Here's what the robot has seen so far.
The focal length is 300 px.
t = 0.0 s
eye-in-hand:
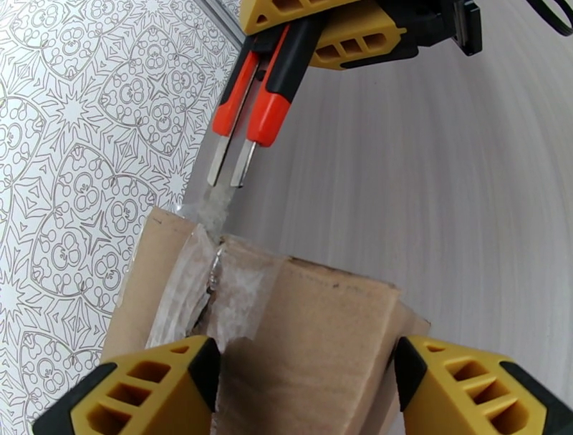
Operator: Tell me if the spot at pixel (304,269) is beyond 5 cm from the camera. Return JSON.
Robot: {"value": true}
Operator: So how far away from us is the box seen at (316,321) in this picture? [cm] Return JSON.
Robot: {"value_cm": 8.5}
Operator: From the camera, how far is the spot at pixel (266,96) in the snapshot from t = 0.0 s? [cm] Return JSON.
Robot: {"value_cm": 10.7}
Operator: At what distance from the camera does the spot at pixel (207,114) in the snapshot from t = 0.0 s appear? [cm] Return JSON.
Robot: {"value_cm": 50.7}
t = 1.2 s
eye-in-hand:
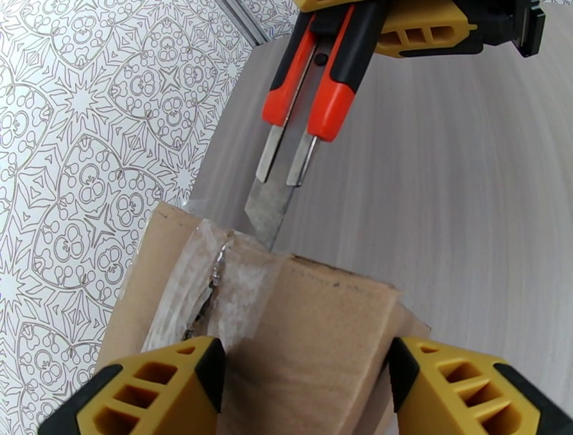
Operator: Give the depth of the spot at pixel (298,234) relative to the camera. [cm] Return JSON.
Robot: {"value_cm": 30.0}
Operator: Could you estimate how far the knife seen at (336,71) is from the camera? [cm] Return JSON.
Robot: {"value_cm": 9.2}
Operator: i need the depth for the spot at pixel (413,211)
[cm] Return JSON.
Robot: {"value_cm": 25.4}
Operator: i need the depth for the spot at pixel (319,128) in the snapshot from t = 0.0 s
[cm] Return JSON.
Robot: {"value_cm": 34.5}
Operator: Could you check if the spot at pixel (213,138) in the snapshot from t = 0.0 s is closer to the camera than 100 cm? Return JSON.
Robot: {"value": true}
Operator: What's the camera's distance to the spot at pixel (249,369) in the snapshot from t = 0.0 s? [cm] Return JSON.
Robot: {"value_cm": 8.7}
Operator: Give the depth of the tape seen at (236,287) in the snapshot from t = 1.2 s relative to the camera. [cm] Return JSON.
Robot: {"value_cm": 10.3}
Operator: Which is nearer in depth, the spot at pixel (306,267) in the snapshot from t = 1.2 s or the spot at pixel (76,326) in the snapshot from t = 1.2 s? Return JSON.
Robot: {"value": "spot at pixel (306,267) in the snapshot from t = 1.2 s"}
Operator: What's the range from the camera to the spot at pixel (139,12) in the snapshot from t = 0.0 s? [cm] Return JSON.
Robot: {"value_cm": 36.0}
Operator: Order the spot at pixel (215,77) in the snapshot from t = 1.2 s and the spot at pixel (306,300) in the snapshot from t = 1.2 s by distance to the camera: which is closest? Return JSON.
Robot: {"value": "spot at pixel (306,300) in the snapshot from t = 1.2 s"}
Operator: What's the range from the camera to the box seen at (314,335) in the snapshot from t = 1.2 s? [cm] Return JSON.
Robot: {"value_cm": 8.4}
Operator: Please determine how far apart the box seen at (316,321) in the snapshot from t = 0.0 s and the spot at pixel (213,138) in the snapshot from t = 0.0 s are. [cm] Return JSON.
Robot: {"value_cm": 41.3}
